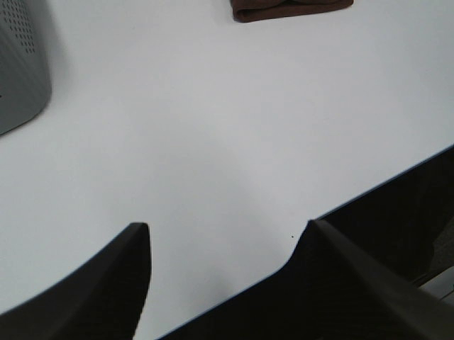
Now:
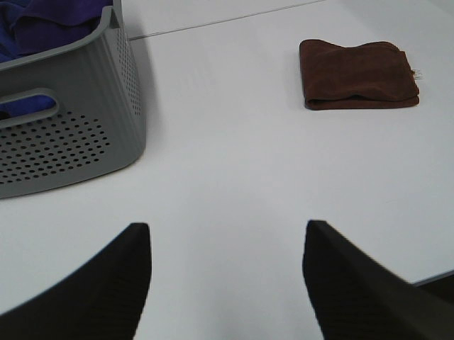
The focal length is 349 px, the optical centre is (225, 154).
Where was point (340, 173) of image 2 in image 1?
[279, 94]
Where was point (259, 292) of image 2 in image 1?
[208, 235]
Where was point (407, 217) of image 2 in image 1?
[347, 132]
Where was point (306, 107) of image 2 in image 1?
[235, 20]
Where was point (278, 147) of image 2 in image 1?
[210, 73]
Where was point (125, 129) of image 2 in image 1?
[17, 75]
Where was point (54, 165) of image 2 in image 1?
out of view
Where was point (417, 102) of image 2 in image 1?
[351, 2]
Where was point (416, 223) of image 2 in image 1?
[356, 137]
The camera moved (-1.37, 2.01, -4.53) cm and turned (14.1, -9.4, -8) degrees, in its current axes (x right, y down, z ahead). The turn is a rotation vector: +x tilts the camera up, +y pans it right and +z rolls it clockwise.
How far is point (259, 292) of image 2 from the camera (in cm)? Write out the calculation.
In image 1: (208, 235)
Lens distortion: small
With the camera's turn undone = (208, 235) rotated by (-14.1, 9.4, 8) degrees = (248, 334)
Parallax in y = 334 - 292 = 42 px
Pixels from centre = 334 - 154 = 180 px
Depth = (focal length * move down - pixels from centre * move ahead) / parallax = (349 * 2.01 - 180 * (-4.53)) / 42 = (701.49 - (-815.4)) / 42 = 1516.89 / 42 = 36.1 cm
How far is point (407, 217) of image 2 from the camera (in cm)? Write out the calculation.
In image 1: (347, 132)
Lens distortion: small
With the camera's turn undone = (347, 132) rotated by (-14.1, 9.4, 8) degrees = (415, 244)
Parallax in y = 244 - 217 = 27 px
Pixels from centre = 244 - 154 = 90 px
Depth = (focal length * move down - pixels from centre * move ahead) / parallax = (349 * 2.01 - 90 * (-4.53)) / 27 = (701.49 - (-407.7)) / 27 = 1109.19 / 27 = 41.1 cm
